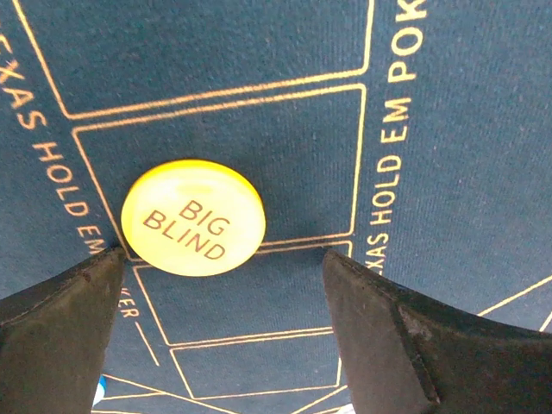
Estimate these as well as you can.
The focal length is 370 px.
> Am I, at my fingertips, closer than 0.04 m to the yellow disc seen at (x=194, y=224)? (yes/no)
yes
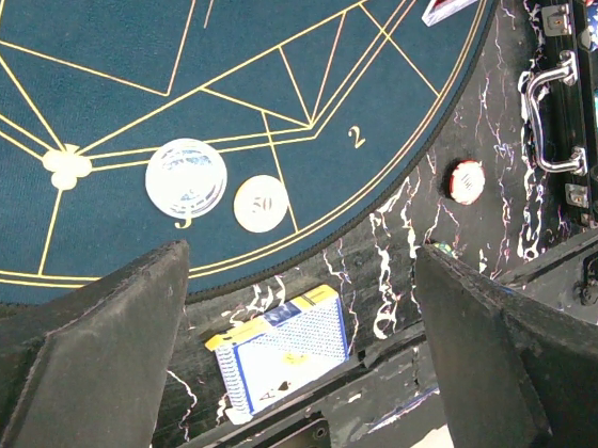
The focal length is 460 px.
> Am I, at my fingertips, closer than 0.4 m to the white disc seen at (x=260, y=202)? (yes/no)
yes
